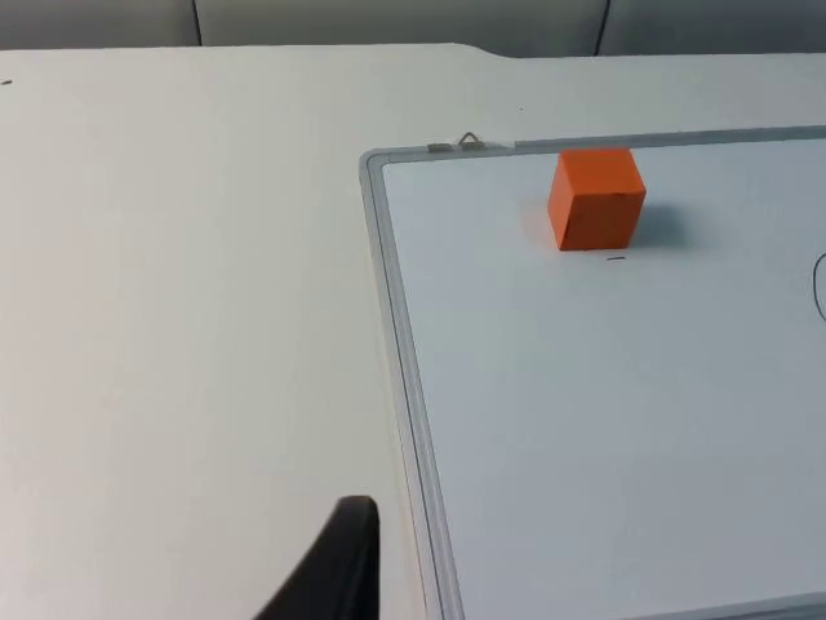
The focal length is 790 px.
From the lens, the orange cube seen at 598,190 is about 52cm away.
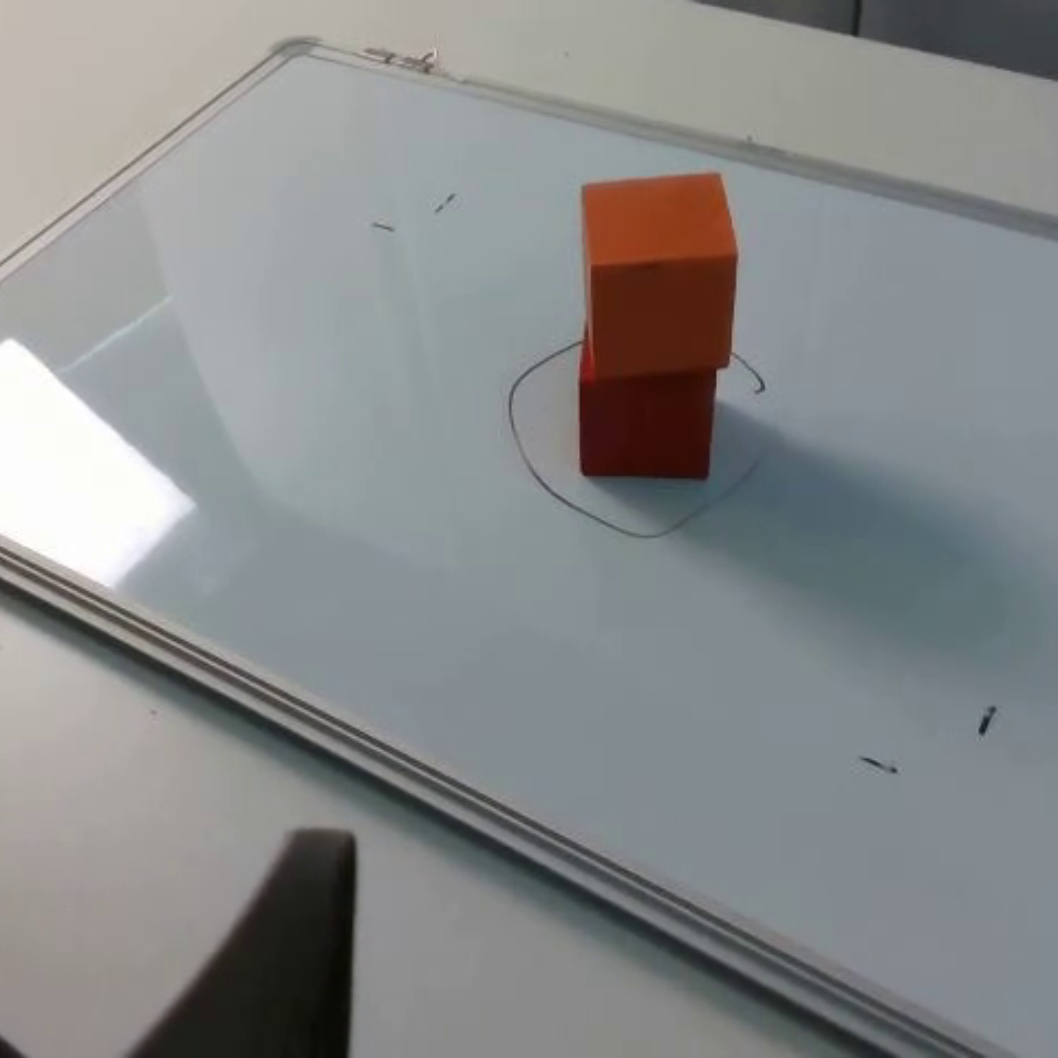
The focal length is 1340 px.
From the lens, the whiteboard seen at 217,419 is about 58cm away.
